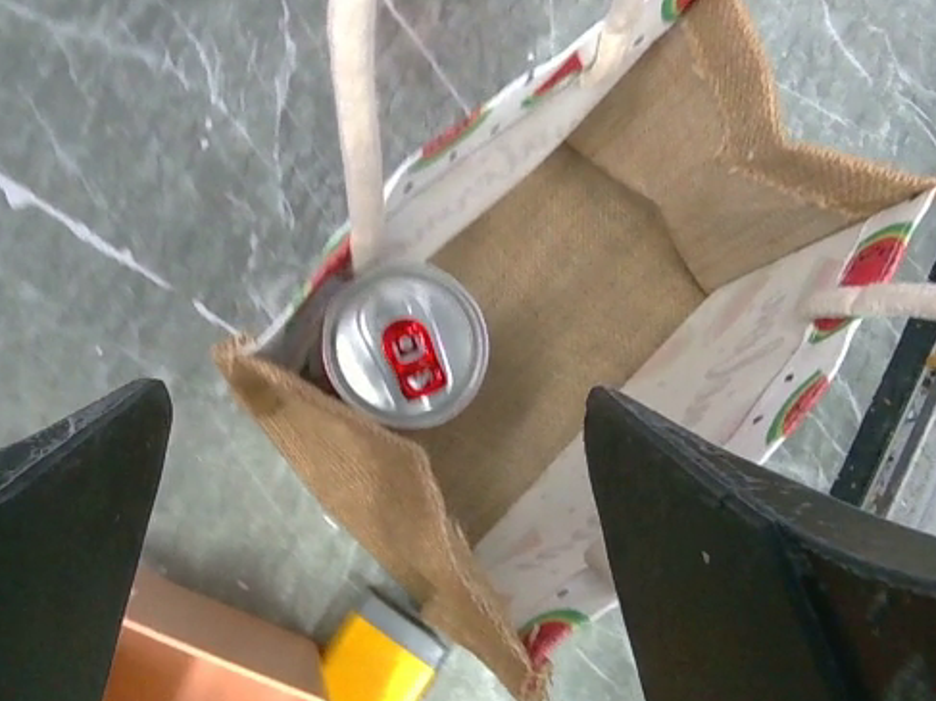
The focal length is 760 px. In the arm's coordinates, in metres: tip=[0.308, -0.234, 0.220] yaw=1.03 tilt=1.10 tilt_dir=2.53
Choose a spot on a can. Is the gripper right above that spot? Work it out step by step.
Can: pixel (404, 344)
Where the gripper would land: (363, 424)
Gap right in the picture ≈ 0.013 m
Gap up in the picture ≈ 0.024 m
Picture right, in the arm's axes = (cos(yaw), sin(yaw)) = (cos(1.03), sin(1.03)) = (0.515, 0.857)
Picture up, in the arm's axes = (-sin(yaw), cos(yaw)) = (-0.857, 0.515)
Move = gap right * picture right + gap up * picture up = 0.013 * (0.515, 0.857) + 0.024 * (-0.857, 0.515) = (-0.014, 0.024) m
New position = tip + move = (0.308, -0.234) + (-0.014, 0.024) = (0.294, -0.210) m
Length of the move = sqrt((-0.014)^2 + 0.024^2) = 0.028 m
Lined up (within 0.02 m)? 0.028 >= 0.02, so no
